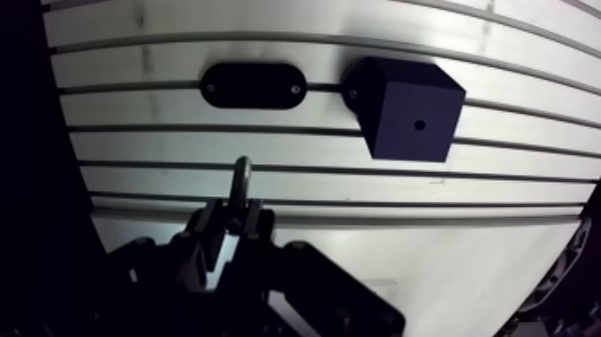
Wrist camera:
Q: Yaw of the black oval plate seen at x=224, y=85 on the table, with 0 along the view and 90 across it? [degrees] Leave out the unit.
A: 84
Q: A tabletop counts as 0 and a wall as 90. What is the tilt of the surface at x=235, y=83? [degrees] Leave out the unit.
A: 23
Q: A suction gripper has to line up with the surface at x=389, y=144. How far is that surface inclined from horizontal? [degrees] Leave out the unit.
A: 2
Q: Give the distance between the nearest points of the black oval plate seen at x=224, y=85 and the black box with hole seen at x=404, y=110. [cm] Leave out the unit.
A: 3.7
